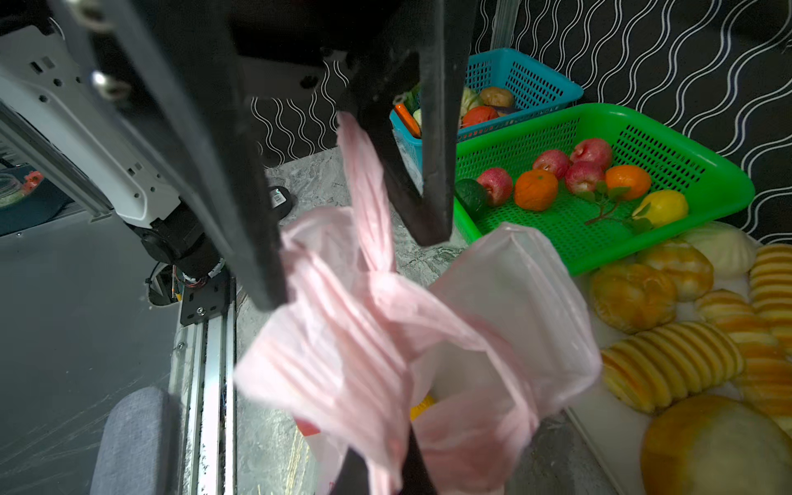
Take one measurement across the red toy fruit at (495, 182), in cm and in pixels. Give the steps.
Real span ≈ 6.0 cm
Endpoints: (489, 169), (504, 202)
Span in the image = √((504 − 489)² + (202 − 169)²) = 36 px
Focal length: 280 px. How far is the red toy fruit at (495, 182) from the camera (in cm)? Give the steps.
Distance = focal length × real span / span in the image = 280 × 6.0 / 36 = 46.7 cm
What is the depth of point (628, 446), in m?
0.287
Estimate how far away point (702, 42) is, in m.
0.395
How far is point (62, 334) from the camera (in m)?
0.448
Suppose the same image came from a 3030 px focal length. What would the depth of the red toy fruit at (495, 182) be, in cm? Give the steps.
Distance = focal length × real span / span in the image = 3030 × 6.0 / 36 = 505.0 cm
